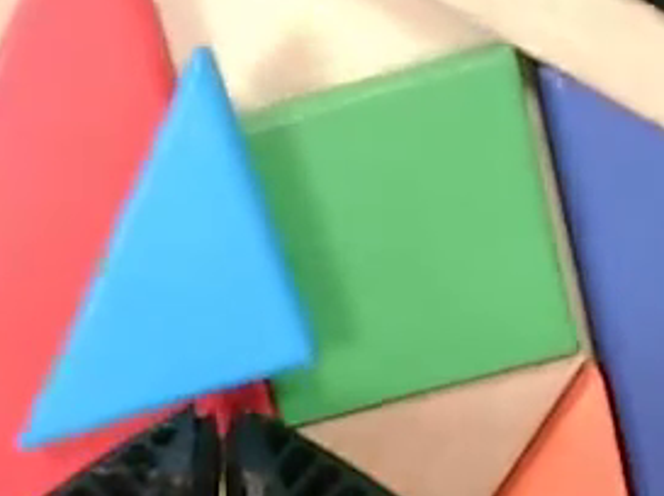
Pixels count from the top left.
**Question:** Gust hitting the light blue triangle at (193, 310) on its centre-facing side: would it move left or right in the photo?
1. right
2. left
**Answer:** 2.

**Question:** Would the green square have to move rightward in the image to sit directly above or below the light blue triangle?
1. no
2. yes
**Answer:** 1.

